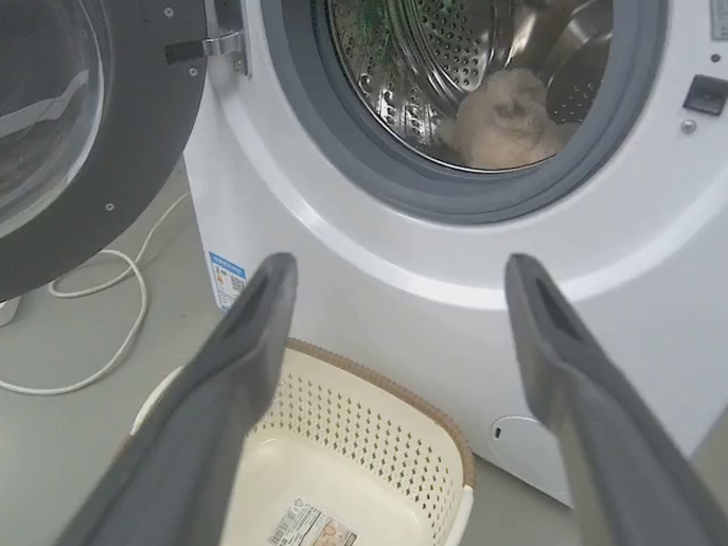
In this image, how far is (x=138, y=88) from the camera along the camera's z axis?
0.46m

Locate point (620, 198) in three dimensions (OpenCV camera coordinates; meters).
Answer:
(0.188, -0.054, 0.368)

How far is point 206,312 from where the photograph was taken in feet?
2.73

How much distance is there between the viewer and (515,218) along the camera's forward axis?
0.44 m

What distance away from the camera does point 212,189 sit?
637 millimetres

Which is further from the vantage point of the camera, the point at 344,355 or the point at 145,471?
the point at 344,355

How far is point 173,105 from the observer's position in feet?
1.60

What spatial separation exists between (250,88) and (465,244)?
0.27 m

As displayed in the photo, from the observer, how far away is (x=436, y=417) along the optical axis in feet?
1.68

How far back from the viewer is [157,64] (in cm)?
45.9

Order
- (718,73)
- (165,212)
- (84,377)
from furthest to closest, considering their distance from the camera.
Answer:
1. (165,212)
2. (84,377)
3. (718,73)

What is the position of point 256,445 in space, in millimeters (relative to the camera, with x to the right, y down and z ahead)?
(-130, 210, 651)

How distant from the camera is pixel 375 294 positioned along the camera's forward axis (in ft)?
1.84

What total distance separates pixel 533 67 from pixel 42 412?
811 mm

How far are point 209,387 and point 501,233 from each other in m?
0.40

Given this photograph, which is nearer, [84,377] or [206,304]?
[84,377]

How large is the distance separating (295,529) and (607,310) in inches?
15.91
